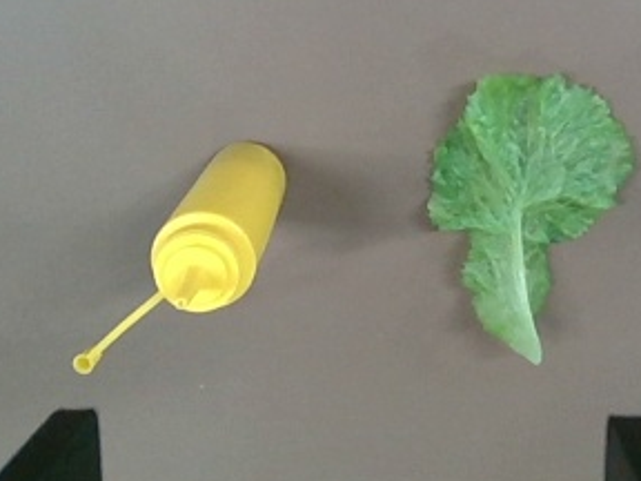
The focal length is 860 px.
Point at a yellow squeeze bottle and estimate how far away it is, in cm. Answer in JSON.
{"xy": [212, 241], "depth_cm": 37.2}
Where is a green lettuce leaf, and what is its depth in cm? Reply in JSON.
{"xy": [533, 163], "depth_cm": 50.8}
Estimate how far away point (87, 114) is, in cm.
51.7
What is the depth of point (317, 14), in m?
0.506
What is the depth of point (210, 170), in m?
0.467
